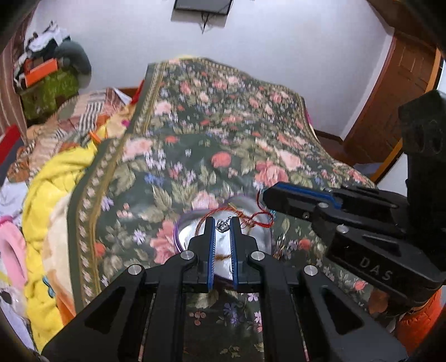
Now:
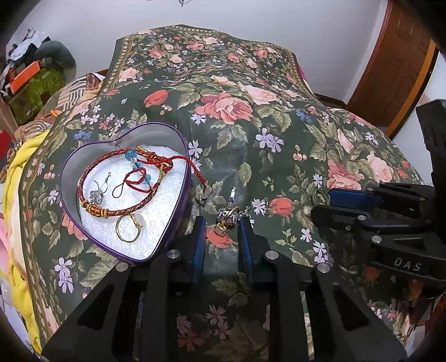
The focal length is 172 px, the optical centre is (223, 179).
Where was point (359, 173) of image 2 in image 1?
hidden
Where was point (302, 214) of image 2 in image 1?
[316, 249]
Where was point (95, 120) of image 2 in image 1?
[163, 166]
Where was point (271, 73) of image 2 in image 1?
[284, 119]
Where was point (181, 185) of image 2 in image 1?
[263, 237]
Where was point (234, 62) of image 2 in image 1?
[254, 108]
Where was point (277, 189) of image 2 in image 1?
[302, 234]
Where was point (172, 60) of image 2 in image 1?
[200, 98]
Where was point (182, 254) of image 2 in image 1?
on the gripper
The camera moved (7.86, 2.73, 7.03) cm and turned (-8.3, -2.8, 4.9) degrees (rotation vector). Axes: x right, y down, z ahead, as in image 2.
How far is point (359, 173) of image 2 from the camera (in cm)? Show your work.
Same point in image 1: hidden, so can't triangulate
Depth by eye ≈ 16.2 cm
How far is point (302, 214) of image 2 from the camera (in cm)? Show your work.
Same point in image 1: (316, 249)
Lens distortion: too large to triangulate
Depth by eye ≈ 14.0 cm
